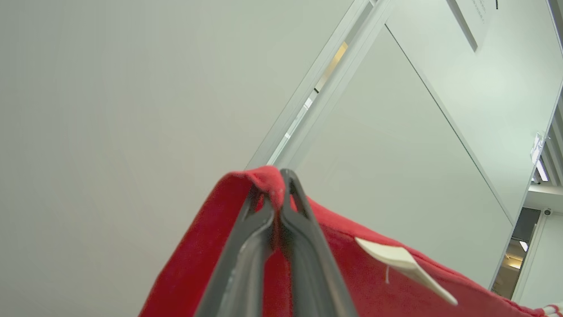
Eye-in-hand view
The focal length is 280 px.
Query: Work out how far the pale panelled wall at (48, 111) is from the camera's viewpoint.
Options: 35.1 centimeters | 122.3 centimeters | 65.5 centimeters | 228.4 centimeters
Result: 35.1 centimeters
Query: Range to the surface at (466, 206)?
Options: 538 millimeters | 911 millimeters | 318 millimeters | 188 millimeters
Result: 911 millimeters
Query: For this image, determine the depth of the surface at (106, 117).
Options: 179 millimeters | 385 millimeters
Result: 385 millimeters
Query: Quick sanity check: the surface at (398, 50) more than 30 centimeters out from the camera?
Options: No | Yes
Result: Yes
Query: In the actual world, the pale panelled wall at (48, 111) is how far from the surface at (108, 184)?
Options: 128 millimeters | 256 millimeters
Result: 128 millimeters
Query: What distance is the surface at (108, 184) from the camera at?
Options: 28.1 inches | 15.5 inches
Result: 15.5 inches
